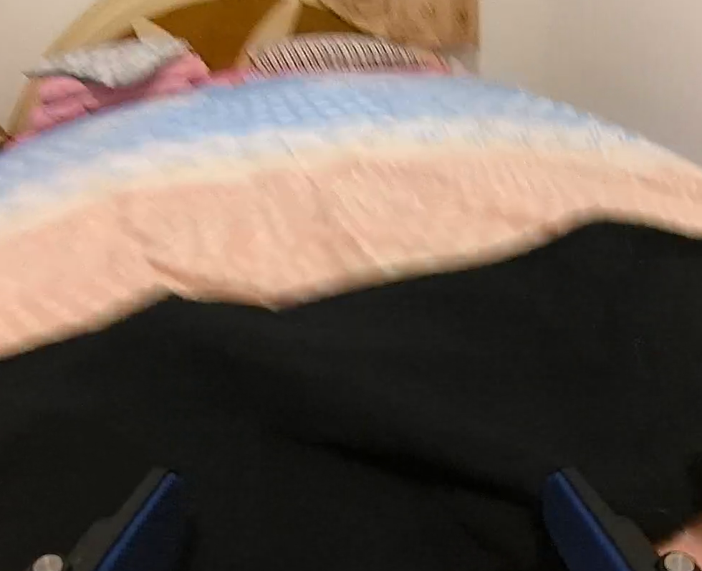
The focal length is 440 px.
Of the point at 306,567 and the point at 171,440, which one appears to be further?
the point at 171,440

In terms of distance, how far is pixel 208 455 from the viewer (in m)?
0.138

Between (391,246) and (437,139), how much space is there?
336 mm

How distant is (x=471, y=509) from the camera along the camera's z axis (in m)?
0.122

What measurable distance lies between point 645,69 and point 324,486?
1990mm

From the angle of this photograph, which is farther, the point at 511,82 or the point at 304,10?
the point at 511,82

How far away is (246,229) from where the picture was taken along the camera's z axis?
0.324 m

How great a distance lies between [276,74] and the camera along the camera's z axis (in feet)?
4.302

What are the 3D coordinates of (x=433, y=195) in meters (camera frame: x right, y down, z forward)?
(0.068, -0.075, 0.355)

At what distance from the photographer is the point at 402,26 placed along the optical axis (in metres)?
1.654

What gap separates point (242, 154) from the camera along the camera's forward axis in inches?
19.89

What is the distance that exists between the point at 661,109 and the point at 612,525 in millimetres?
1909

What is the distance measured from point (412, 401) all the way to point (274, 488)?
0.056 m

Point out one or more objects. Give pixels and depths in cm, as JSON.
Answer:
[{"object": "headboard", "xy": [225, 5], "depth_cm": 144.4}, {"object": "bed", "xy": [247, 231], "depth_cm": 32.1}]

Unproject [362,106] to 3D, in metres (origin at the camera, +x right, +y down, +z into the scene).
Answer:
(0.020, -0.328, 0.754)

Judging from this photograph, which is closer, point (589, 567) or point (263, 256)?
point (589, 567)

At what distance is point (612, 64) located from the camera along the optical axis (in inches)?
59.39

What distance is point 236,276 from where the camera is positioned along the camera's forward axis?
26.6 cm
